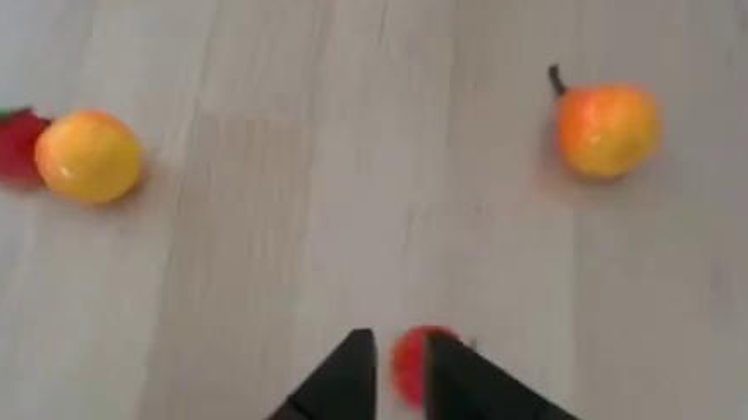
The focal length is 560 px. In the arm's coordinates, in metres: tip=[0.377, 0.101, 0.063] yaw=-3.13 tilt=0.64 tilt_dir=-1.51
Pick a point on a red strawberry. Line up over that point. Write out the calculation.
Red strawberry: at (409, 350)
Going straight down, the gripper lands at: (390, 381)
Error right in the picture ≈ 0.006 m
Error up in the picture ≈ 0.010 m
Picture right, in the arm's axes = (cos(yaw), sin(yaw)) = (cos(-3.13), sin(-3.13)) = (-1.000, -0.012)
Picture up, in the arm's axes = (-sin(yaw), cos(yaw)) = (0.012, -1.000)
Move = error right × picture right + error up × picture up = 0.006 × (-1.000, -0.012) + 0.010 × (0.012, -1.000) = (-0.006, -0.010) m
New position = tip + move = (0.377, 0.101) + (-0.006, -0.010) = (0.371, 0.091) m
Distance to move = √((-0.006)² + (-0.010)²) = 0.012 m
Already lined up (within 0.02 m)? 0.012 < 0.02, so yes
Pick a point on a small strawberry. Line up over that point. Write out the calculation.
Small strawberry: at (0, 132)
Going straight down, the gripper lands at: (390, 381)
Error right in the picture ≈ -0.131 m
Error up in the picture ≈ 0.080 m
Picture right, in the arm's axes = (cos(yaw), sin(yaw)) = (cos(-3.13), sin(-3.13)) = (-1.000, -0.012)
Picture up, in the arm's axes = (-sin(yaw), cos(yaw)) = (0.012, -1.000)
Move = error right × picture right + error up × picture up = -0.131 × (-1.000, -0.012) + 0.080 × (0.012, -1.000) = (0.132, -0.078) m
New position = tip + move = (0.377, 0.101) + (0.132, -0.078) = (0.509, 0.023) m
Distance to move = √(0.132² + (-0.078)²) = 0.153 m
Already lined up (within 0.02 m)? 0.153 ≥ 0.02, so no
